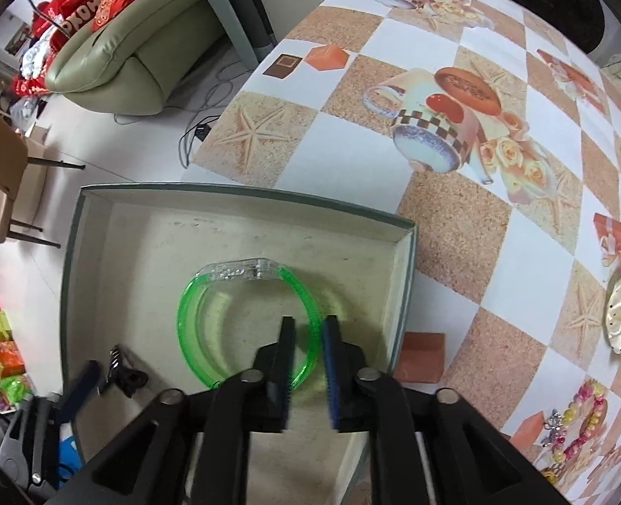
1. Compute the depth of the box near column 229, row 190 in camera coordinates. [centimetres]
11.4 cm
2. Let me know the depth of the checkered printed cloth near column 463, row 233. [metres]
0.127 m
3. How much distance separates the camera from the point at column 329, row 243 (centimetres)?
13.4 cm
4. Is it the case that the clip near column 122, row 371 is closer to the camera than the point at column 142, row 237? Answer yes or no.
yes
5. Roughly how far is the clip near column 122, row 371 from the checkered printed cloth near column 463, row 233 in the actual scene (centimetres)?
22.3 cm
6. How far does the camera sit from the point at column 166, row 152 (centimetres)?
84.5 cm
